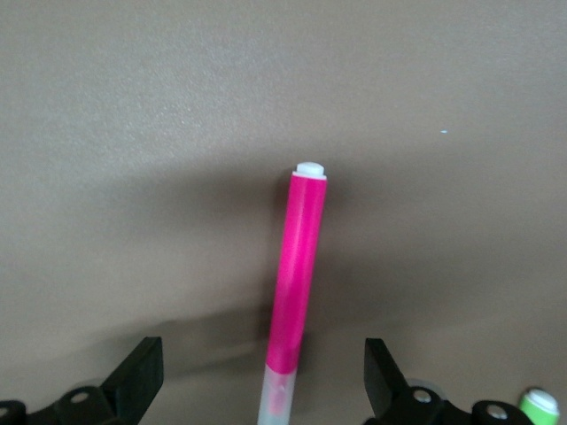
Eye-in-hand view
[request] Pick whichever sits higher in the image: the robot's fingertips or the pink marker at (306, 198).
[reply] the pink marker at (306, 198)
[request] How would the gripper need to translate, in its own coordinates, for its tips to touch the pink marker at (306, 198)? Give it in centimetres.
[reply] right 1.8cm; up 7.1cm; back 1.8cm
